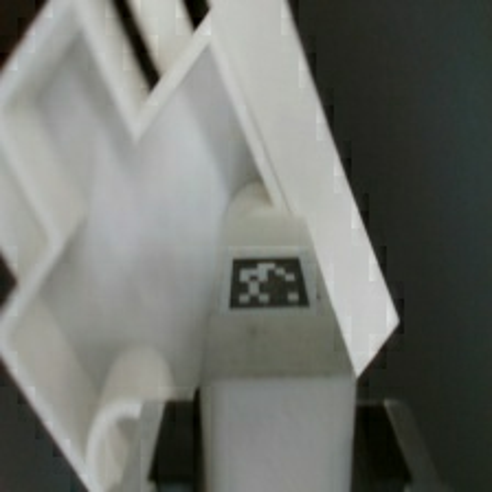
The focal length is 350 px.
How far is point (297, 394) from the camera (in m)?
0.068
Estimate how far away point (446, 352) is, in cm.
17.9
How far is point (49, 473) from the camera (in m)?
0.168
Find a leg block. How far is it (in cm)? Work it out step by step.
Pixel: (271, 330)
Endpoints: (209, 338), (341, 338)
Span in the image = 341 - 209 = 132 px
Real span ≈ 2.8 cm
Depth = focal length * real span / span in the image = 350 * 2.8 / 132 = 7.4 cm
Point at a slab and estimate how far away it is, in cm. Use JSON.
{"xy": [132, 198], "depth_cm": 15.0}
